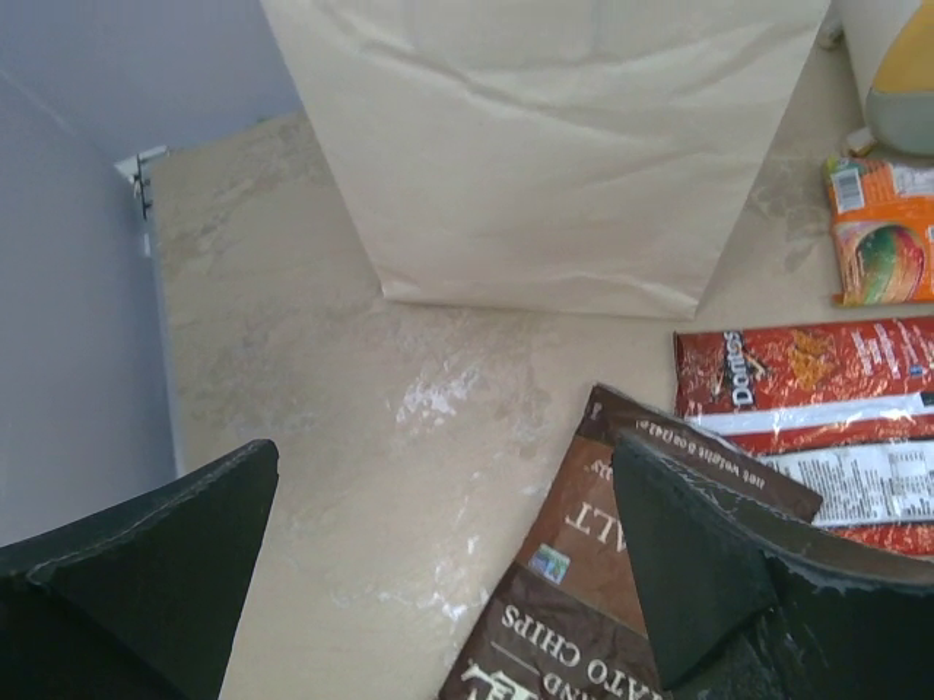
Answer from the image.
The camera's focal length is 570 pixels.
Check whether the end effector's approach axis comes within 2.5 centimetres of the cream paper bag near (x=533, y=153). nope
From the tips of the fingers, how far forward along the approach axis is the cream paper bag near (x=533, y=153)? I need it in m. The cream paper bag near (x=533, y=153) is 0.190 metres ahead.
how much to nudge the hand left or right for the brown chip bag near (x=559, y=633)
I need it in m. 0.065 metres to the right to line up with the brown chip bag near (x=559, y=633).
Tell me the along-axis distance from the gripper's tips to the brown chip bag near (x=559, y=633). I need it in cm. Close to 3.4 centimetres.
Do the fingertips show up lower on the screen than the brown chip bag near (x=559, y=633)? Nope.
